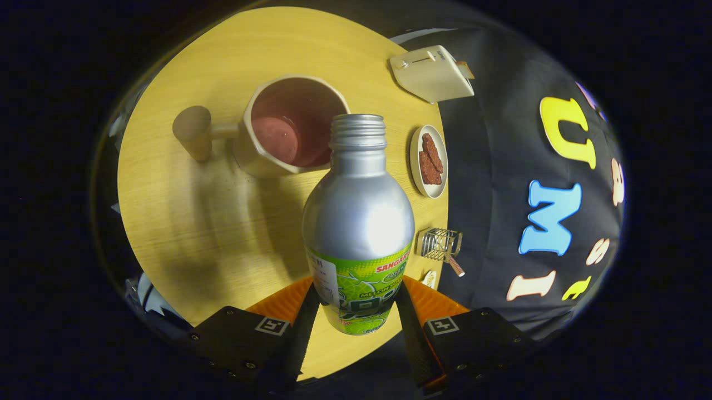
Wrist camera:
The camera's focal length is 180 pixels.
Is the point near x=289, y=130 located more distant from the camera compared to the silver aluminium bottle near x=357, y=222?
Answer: Yes.
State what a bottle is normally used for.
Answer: Holding drinks or other liquids
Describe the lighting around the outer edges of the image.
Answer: Very dark, almost black
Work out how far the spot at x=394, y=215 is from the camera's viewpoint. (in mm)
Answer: I'd say 84mm.
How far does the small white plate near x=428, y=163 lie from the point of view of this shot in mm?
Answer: Maybe 426mm.
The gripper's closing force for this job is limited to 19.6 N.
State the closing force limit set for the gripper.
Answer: 19.6 N
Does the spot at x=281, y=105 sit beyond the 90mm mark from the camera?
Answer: Yes.
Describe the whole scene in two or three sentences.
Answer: A gripper with orange and black fingers holds a metal bottle with a green label above a round, light wooden table. On the table are a large pot-like container with a pinkish interior, a small white dish of reddish-brown pieces, a cream-coloured item and a small metal wire object. Colourful letters lie on dark fabric to the right.
